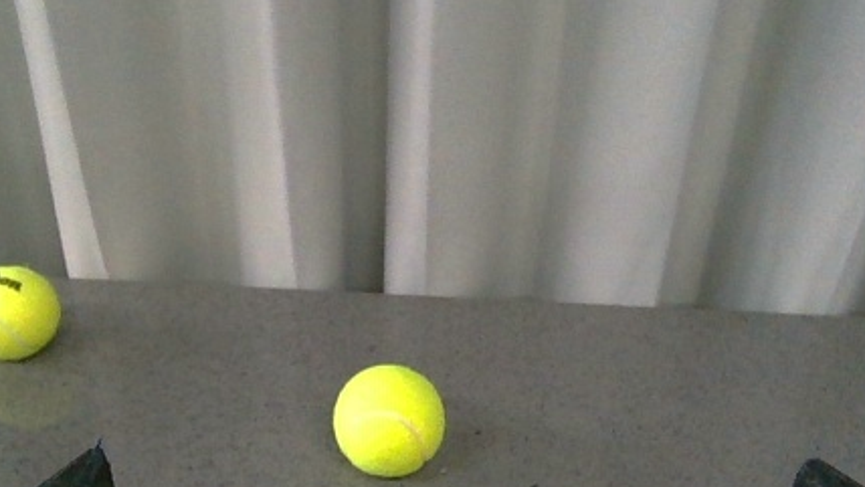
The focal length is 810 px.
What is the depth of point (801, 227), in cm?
64.4
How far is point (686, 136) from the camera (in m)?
0.593
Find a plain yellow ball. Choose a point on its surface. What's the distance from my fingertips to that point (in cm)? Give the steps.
Where the fingertips would meet: at (433, 477), depth ≈ 10.0 cm
Plain yellow ball: at (391, 417), depth ≈ 46.3 cm
Ahead = object depth − fingertip depth = 46.3 − 10.0 = 36.3 cm
Right of the fingertips ≈ 0.4 cm
Down from the fingertips ≈ 4.7 cm
Straight-line distance = √(ahead² + right² + down²) = √(36.3² + 0.4² + 4.7²) = 36.6 cm
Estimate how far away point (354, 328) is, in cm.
64.5
